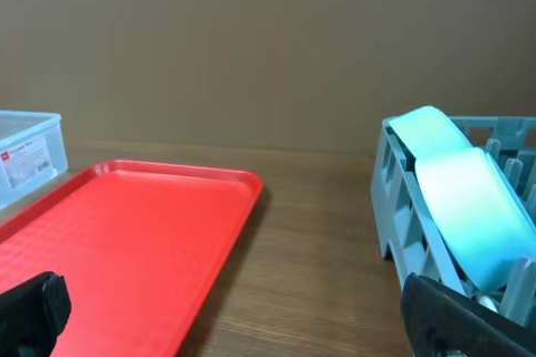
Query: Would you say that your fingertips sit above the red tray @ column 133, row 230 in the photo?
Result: No.
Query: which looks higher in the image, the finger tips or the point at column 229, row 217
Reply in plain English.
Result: The point at column 229, row 217 is higher in the image.
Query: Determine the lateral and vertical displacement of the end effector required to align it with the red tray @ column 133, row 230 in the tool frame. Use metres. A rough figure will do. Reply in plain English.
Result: The in-plane displacement from the gripper axis to the red tray @ column 133, row 230 amounts to 0.13 metres left and 0.20 metres down.
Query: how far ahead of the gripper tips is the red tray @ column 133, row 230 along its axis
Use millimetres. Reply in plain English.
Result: Only counting the approach direction, the red tray @ column 133, row 230 is forward of the fingertip plane by 301 millimetres.
